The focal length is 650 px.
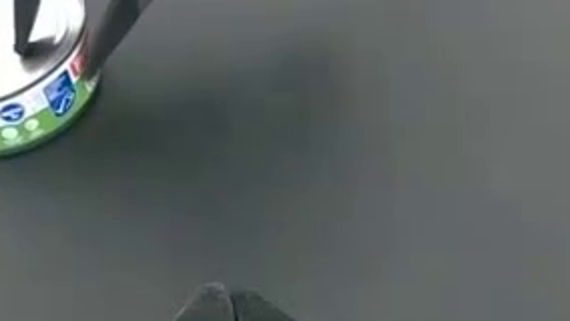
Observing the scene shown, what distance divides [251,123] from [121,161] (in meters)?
0.055

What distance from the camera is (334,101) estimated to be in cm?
27.1

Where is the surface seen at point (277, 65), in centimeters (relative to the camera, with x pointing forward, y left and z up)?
(28.5, 0.4, 4.0)

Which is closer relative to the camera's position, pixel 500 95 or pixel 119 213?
pixel 119 213

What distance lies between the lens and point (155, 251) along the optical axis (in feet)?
0.750

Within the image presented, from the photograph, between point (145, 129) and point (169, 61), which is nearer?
point (145, 129)

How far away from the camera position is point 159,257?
22.7 centimetres

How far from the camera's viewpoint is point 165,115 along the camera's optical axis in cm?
27.0

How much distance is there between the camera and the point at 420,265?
0.223m

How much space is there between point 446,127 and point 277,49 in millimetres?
80

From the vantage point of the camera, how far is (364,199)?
0.788 feet

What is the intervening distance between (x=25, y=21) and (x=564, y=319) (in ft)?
0.703

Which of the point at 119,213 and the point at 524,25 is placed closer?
the point at 119,213

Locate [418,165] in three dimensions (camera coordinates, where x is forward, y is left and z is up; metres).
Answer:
(0.249, -0.047, -0.002)

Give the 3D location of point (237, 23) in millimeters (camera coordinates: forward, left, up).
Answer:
(303, 23, 63)

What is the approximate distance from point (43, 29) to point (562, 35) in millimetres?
212

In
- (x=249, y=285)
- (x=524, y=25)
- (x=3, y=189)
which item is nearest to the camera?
(x=249, y=285)

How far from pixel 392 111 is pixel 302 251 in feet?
0.238

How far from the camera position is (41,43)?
10.03 inches

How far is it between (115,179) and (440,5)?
16.2 cm

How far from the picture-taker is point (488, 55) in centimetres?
28.3

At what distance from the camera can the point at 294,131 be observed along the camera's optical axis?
0.859 ft

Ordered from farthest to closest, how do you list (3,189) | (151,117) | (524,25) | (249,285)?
1. (524,25)
2. (151,117)
3. (3,189)
4. (249,285)
